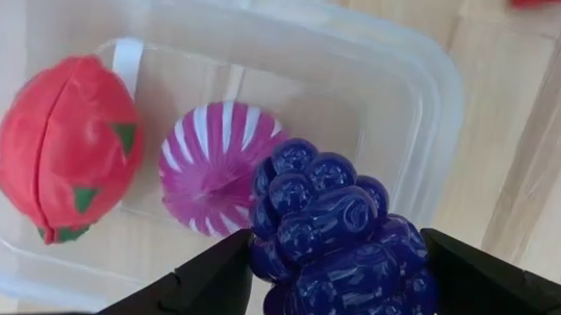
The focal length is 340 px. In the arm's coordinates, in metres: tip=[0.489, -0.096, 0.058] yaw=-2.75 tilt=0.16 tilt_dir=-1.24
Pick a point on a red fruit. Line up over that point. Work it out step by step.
Red fruit: at (70, 136)
Spot straight below the gripper: (340, 247)
Offset right in the image ~ -0.096 m
Offset up in the image ~ 0.035 m
Image right, in the arm's axes = (cos(yaw), sin(yaw)) = (cos(-2.75), sin(-2.75)) = (-0.924, -0.382)
Image up, in the arm's axes = (-sin(yaw), cos(yaw)) = (0.382, -0.924)
Move = offset right * image right + offset up * image up = -0.096 * (-0.924, -0.382) + 0.035 * (0.382, -0.924) = (0.102, 0.004) m
Goal = tip + move = (0.489, -0.096) + (0.102, 0.004) = (0.591, -0.092) m
Length of the move = sqrt(0.102**2 + 0.004**2) = 0.102 m
Lined up already (within 0.02 m)? 0.102 >= 0.02, so no
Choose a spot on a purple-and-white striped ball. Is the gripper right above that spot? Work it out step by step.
Purple-and-white striped ball: at (227, 133)
Spot straight below the gripper: (340, 247)
Offset right in the image ~ -0.039 m
Offset up in the image ~ 0.036 m
Image right, in the arm's axes = (cos(yaw), sin(yaw)) = (cos(-2.75), sin(-2.75)) = (-0.924, -0.382)
Image up, in the arm's axes = (-sin(yaw), cos(yaw)) = (0.382, -0.924)
Move = offset right * image right + offset up * image up = -0.039 * (-0.924, -0.382) + 0.036 * (0.382, -0.924) = (0.050, -0.018) m
Goal = tip + move = (0.489, -0.096) + (0.050, -0.018) = (0.539, -0.114) m
Length of the move = sqrt(0.050**2 + (-0.018)**2) = 0.053 m
Lined up (within 0.02 m)? 0.053 >= 0.02, so no
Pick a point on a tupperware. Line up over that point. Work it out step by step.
Tupperware: at (352, 77)
Spot straight below the gripper: (340, 247)
Offset right in the image ~ 0.010 m
Offset up in the image ~ 0.060 m
Image right, in the arm's axes = (cos(yaw), sin(yaw)) = (cos(-2.75), sin(-2.75)) = (-0.924, -0.382)
Image up, in the arm's axes = (-sin(yaw), cos(yaw)) = (0.382, -0.924)
Move = offset right * image right + offset up * image up = 0.010 * (-0.924, -0.382) + 0.060 * (0.382, -0.924) = (0.014, -0.059) m
Goal = tip + move = (0.489, -0.096) + (0.014, -0.059) = (0.503, -0.155) m
Length of the move = sqrt(0.014**2 + (-0.059)**2) = 0.061 m
Lined up already (within 0.02 m)? 0.061 >= 0.02, so no
